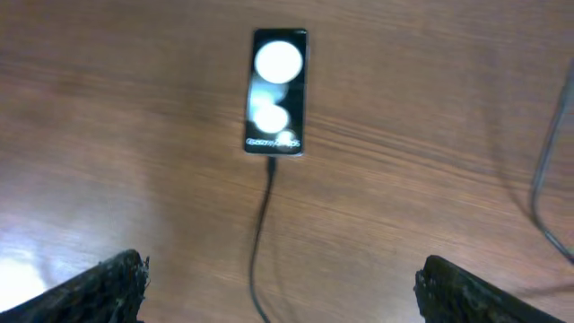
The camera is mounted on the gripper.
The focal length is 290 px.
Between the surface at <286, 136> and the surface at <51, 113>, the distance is 31 centimeters.
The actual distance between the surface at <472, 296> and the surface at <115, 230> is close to 37 centimeters.
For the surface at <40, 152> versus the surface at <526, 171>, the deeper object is the surface at <40, 152>.
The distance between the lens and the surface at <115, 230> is 34 centimeters.
